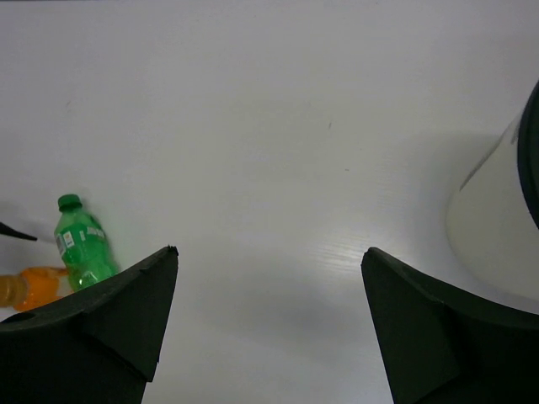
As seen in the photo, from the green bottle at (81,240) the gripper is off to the right.
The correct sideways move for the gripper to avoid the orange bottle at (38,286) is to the right.
